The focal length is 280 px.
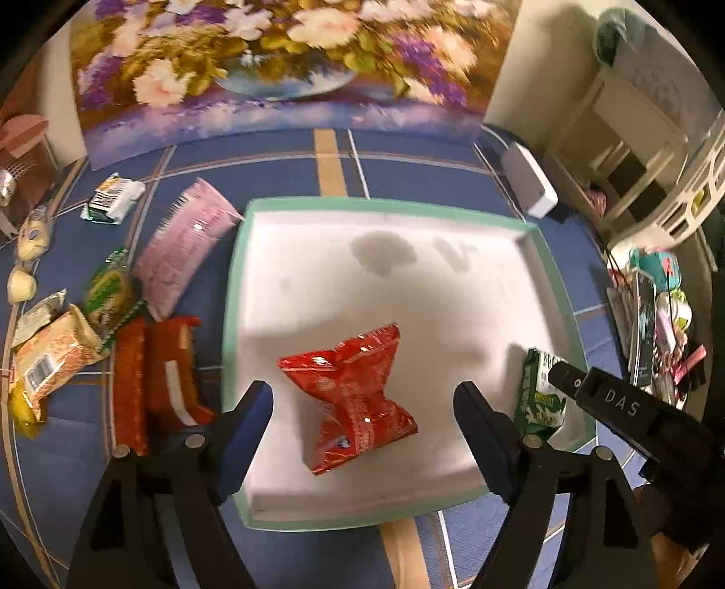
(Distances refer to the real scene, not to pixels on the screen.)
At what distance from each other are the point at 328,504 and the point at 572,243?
1.412 ft

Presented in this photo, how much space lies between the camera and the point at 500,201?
30.6 cm

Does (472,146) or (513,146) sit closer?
(513,146)

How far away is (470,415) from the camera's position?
0.089 m

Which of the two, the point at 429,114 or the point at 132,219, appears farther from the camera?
the point at 429,114

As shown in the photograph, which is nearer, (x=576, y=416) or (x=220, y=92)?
(x=576, y=416)

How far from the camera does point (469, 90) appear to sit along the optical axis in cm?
27.1

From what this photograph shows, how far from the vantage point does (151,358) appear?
144 mm

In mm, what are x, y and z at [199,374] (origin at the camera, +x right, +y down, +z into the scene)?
(-115, 45, 171)

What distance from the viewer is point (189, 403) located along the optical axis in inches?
5.54

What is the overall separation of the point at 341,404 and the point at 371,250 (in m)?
0.141

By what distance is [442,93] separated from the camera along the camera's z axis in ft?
0.905

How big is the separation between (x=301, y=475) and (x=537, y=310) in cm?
25.8

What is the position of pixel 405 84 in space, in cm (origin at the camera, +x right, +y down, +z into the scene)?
(5.6, -28.6, 26.4)

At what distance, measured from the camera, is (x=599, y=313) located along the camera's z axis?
0.270 meters

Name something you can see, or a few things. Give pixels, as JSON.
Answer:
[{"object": "floral painting", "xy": [272, 68]}]

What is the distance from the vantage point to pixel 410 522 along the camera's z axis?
0.152 m

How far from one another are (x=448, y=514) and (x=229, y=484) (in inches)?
6.78
